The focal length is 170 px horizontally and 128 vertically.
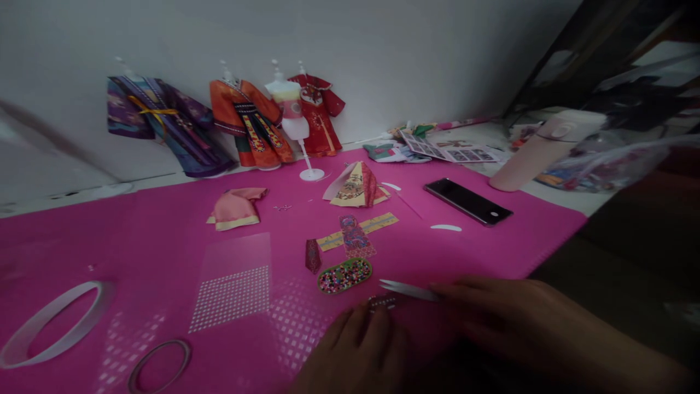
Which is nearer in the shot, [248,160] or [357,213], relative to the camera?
[357,213]

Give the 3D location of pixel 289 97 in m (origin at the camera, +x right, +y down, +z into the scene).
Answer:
(-0.106, -0.214, 0.271)

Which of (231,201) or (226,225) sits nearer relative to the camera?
(226,225)

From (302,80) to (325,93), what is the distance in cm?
6.8

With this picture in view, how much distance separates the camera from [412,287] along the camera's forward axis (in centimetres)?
19.8

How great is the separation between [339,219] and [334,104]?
1.348ft

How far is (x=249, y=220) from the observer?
0.30m

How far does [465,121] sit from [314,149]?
72.5cm

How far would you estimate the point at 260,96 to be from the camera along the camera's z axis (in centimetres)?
34.5

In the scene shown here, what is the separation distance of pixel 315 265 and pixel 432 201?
0.28m

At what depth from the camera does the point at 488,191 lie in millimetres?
395

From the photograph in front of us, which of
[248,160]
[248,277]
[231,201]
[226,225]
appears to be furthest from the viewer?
[248,160]

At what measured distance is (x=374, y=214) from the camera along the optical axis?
1.092 ft

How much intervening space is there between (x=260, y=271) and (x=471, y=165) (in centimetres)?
59.9

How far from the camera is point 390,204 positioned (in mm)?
356

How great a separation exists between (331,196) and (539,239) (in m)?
0.39

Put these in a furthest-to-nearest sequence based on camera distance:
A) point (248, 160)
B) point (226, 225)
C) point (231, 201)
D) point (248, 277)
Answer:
point (248, 160), point (231, 201), point (226, 225), point (248, 277)

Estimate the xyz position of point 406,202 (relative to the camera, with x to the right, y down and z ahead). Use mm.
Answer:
(106, 9, 362)

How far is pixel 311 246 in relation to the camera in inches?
10.84

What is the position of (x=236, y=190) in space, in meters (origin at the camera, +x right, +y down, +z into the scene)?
(-0.246, -0.024, 0.351)

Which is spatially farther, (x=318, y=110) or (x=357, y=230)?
(x=318, y=110)

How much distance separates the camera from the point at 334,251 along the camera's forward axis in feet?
0.88

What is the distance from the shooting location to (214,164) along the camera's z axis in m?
0.41
